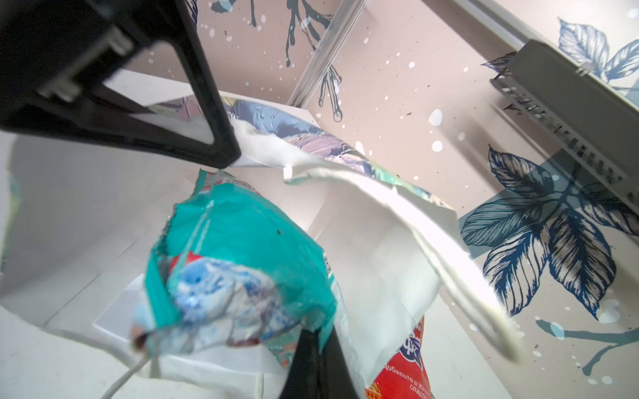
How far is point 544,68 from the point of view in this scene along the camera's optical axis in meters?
0.290

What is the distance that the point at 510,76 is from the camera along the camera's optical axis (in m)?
0.318

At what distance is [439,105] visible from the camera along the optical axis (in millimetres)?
513

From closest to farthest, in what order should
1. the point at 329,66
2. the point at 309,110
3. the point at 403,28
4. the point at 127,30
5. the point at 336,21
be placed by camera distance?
the point at 127,30 → the point at 403,28 → the point at 336,21 → the point at 329,66 → the point at 309,110

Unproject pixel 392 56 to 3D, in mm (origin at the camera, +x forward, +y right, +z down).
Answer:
(562, 187, -329)

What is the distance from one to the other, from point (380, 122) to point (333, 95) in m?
0.175

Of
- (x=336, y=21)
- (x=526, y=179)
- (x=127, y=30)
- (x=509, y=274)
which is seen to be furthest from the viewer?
(x=336, y=21)

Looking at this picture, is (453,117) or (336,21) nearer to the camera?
(453,117)

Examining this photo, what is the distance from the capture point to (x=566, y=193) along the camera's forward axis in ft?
1.332

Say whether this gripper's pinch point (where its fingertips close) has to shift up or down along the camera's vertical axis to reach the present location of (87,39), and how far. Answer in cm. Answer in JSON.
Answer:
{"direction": "up", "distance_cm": 8.9}

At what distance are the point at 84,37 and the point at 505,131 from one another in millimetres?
592

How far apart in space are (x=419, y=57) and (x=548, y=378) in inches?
26.92

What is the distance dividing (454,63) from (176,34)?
22.86 inches

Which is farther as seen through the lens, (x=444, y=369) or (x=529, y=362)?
(x=529, y=362)

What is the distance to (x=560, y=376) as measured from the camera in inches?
17.12

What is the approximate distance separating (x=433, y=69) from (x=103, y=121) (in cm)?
60.1

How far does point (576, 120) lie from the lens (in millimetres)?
278

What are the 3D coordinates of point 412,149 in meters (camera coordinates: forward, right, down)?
(0.561, 0.237, -0.110)

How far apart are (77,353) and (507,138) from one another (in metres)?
0.672

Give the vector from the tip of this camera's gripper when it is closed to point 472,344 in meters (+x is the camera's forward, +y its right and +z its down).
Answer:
(0.405, 0.346, 0.257)

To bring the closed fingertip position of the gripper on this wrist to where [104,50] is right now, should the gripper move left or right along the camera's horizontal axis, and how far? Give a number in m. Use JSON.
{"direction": "left", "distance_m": 0.063}

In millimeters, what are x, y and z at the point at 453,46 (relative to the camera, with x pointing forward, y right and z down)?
(482, 293, -304)

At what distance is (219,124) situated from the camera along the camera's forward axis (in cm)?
10.8

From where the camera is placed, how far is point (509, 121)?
443 mm

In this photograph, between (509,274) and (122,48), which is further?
(509,274)

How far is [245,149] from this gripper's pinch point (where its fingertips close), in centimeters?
9.2

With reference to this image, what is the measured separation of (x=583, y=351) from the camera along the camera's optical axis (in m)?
0.413
